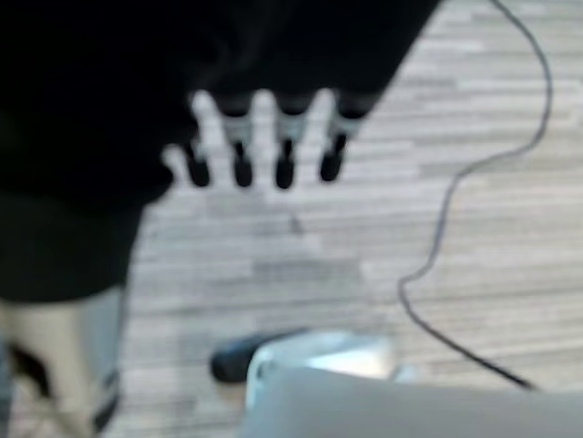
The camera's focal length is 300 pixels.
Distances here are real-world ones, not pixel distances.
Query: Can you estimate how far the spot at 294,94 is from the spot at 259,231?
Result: It comes to 20.5 inches.
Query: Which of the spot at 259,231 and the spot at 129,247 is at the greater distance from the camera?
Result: It would be the spot at 259,231.
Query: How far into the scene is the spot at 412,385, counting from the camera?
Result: Roughly 8.6 inches from the viewpoint.
